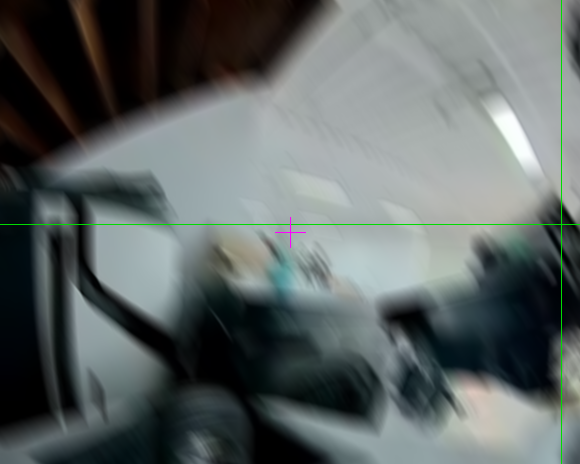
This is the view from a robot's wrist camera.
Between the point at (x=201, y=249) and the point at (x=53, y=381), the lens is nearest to the point at (x=53, y=381).
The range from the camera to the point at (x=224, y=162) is 2003 mm.
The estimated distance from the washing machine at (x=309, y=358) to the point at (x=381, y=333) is 251 mm.
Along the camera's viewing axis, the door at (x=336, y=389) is 636 mm out.
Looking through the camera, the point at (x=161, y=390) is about 512 mm away.
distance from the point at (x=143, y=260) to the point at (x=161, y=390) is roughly 384 mm
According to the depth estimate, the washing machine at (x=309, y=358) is 556 mm from the camera.
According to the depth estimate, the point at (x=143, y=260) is 507 mm from the camera.
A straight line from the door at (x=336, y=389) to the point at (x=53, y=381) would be 763 mm long.
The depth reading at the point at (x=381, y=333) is 681 mm.
